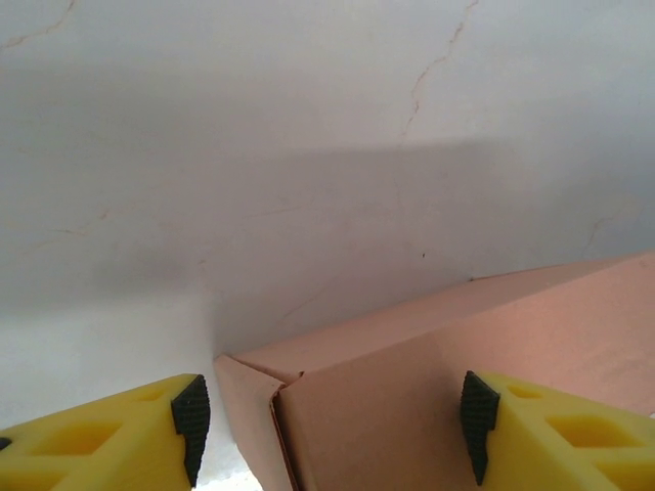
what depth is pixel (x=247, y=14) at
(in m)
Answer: 0.188 metres
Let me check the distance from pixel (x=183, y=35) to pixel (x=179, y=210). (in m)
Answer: 0.078 metres
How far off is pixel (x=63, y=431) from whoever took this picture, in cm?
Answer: 6.8 centimetres
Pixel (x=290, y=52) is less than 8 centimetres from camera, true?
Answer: nope
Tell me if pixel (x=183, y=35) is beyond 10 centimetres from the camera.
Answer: yep
